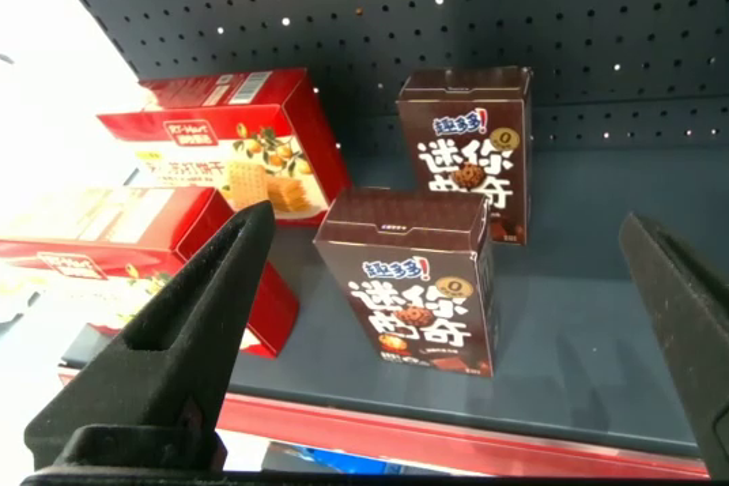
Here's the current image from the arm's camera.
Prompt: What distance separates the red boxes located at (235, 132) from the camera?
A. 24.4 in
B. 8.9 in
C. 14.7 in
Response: C

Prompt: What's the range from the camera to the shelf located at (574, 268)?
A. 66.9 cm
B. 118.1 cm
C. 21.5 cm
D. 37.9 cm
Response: D

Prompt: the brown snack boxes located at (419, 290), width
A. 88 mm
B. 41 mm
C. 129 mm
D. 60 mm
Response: A

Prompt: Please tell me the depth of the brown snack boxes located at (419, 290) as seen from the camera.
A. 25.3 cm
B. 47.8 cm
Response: A

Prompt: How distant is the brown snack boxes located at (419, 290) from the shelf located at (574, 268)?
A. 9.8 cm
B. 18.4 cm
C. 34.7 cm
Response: B

